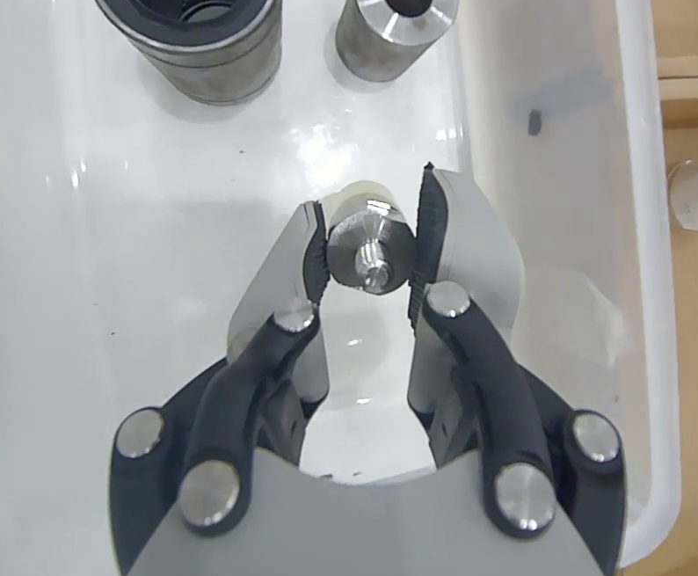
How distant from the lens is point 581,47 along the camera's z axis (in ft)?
0.36

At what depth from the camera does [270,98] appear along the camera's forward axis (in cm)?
17.5

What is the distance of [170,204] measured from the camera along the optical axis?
0.18 meters

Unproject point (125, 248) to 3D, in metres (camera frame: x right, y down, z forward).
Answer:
(-0.094, -0.017, 0.182)

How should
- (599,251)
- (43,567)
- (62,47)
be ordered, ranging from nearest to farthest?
(599,251) < (62,47) < (43,567)

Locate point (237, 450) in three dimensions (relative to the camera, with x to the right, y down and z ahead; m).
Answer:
(-0.017, 0.024, 0.070)

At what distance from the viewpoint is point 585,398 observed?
14.7 cm

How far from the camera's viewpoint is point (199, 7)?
0.16 metres

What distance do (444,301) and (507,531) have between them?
1.66 inches

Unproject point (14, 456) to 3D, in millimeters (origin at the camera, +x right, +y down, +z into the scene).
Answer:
(-141, 70, 195)

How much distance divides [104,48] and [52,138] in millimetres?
42

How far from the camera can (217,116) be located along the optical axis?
0.17 m

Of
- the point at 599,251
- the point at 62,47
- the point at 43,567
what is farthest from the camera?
the point at 43,567

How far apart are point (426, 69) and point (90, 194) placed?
0.16m

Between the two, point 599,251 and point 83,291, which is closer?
point 599,251

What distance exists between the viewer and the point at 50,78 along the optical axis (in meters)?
0.16

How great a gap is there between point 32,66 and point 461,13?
0.18 meters

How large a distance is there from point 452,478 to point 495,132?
0.493 feet

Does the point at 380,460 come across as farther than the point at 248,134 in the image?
Yes

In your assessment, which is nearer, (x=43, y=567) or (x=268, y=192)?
(x=268, y=192)

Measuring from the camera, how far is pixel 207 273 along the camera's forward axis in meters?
0.19

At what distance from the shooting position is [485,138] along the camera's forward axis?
0.598ft

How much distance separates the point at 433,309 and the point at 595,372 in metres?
0.09
